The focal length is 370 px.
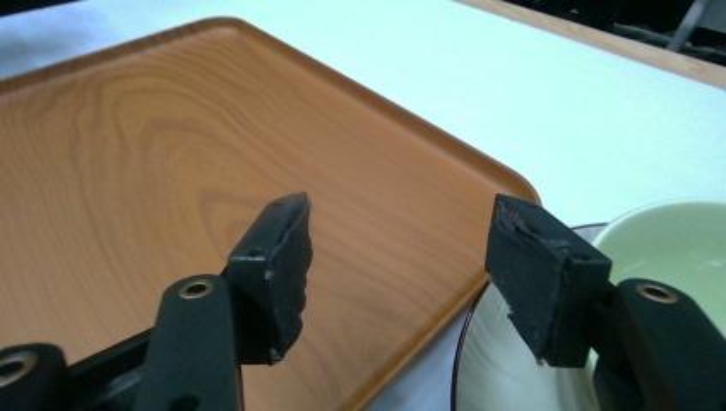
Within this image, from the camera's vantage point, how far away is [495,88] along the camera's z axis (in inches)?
12.29

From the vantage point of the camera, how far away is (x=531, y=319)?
7.9cm

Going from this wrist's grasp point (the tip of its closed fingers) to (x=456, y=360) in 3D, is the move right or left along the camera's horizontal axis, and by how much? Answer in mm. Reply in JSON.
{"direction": "right", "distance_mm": 25}

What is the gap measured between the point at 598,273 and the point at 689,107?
0.318 m

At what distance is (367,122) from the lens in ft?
0.905

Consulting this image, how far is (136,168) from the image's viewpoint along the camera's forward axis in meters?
0.244

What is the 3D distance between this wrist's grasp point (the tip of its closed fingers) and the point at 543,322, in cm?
5.0

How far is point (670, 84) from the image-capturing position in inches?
12.30

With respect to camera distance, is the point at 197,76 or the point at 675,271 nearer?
the point at 675,271

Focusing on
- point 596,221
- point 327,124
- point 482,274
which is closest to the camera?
point 482,274

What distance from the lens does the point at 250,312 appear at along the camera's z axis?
0.073 meters

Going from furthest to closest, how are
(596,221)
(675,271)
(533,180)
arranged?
(533,180) → (596,221) → (675,271)

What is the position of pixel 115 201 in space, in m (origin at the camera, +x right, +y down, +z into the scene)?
(-0.149, -0.002, 0.223)

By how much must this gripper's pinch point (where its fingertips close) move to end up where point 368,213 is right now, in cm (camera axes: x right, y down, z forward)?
(-0.5, -0.2, 10.3)

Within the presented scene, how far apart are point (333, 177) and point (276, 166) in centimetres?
3.9

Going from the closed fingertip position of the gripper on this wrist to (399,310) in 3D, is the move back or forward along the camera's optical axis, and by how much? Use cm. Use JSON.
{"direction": "forward", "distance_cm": 6.2}

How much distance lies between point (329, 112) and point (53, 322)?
20.7 centimetres

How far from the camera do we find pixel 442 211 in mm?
216

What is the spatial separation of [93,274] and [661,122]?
383 millimetres

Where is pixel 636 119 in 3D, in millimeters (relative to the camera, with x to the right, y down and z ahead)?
(207, -65, 279)

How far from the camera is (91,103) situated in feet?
0.977

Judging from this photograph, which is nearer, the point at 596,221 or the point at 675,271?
the point at 675,271

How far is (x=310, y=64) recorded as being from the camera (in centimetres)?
32.6

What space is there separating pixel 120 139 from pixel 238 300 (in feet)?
0.827

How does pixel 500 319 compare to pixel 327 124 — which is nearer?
pixel 500 319

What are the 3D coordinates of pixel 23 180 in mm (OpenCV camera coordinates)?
(-218, -16, 237)
